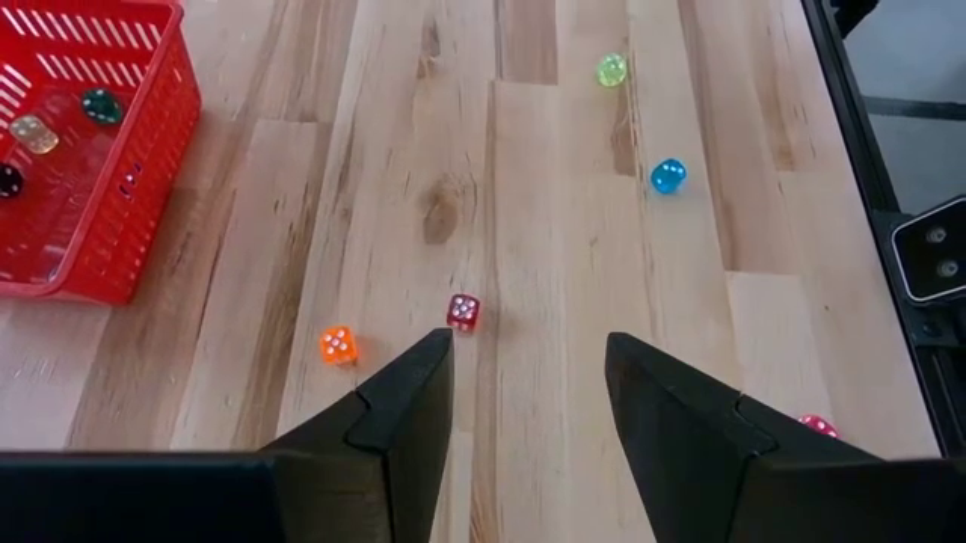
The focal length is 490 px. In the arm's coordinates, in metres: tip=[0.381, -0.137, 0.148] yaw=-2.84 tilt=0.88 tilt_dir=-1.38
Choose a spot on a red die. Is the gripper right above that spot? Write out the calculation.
Red die: at (464, 314)
Where the gripper would land: (473, 460)
Error right in the image ≈ -0.008 m
Error up in the image ≈ 0.063 m
Image right, in the arm's axes = (cos(yaw), sin(yaw)) = (cos(-2.84), sin(-2.84)) = (-0.955, -0.297)
Image up, in the arm's axes = (-sin(yaw), cos(yaw)) = (0.297, -0.955)
Move = error right × image right + error up × image up = -0.008 × (-0.955, -0.297) + 0.063 × (0.297, -0.955) = (0.026, -0.058) m
New position = tip + move = (0.381, -0.137) + (0.026, -0.058) = (0.407, -0.195) m
Length of the move = √(0.026² + (-0.058)²) = 0.064 m
Lined up (within 0.02 m)? 0.064 ≥ 0.02, so no
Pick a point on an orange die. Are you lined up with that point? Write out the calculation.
Orange die: at (338, 346)
Where the gripper would land: (473, 460)
Error right in the image ≈ -0.064 m
Error up in the image ≈ 0.046 m
Image right, in the arm's axes = (cos(yaw), sin(yaw)) = (cos(-2.84), sin(-2.84)) = (-0.955, -0.297)
Image up, in the arm's axes = (-sin(yaw), cos(yaw)) = (0.297, -0.955)
Move = error right × image right + error up × image up = -0.064 × (-0.955, -0.297) + 0.046 × (0.297, -0.955) = (0.075, -0.025) m
New position = tip + move = (0.381, -0.137) + (0.075, -0.025) = (0.456, -0.162) m
Length of the move = √(0.075² + (-0.025)²) = 0.079 m
Lined up (within 0.02 m)? 0.079 ≥ 0.02, so no
